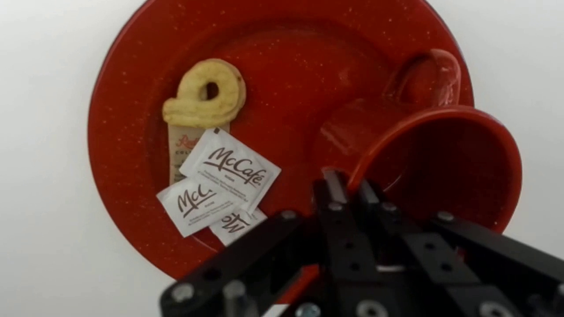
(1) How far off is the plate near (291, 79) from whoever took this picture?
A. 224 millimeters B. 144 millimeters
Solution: A. 224 millimeters
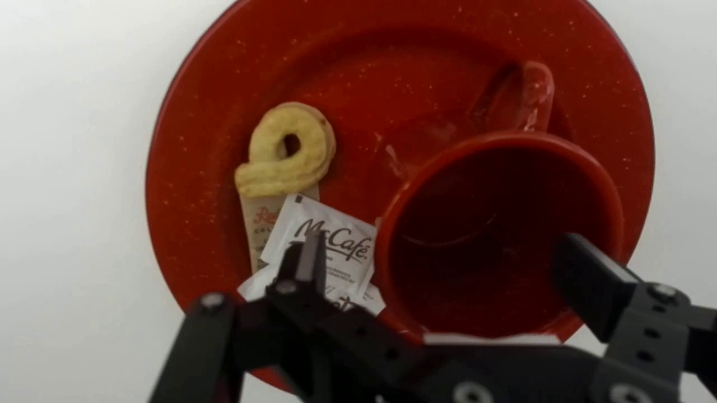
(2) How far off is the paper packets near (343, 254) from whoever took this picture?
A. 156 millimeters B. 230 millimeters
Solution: B. 230 millimeters
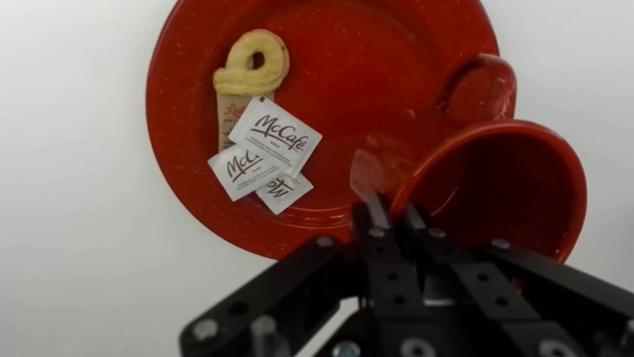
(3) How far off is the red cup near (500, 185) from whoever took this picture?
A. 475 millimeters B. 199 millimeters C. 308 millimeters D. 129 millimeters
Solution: B. 199 millimeters
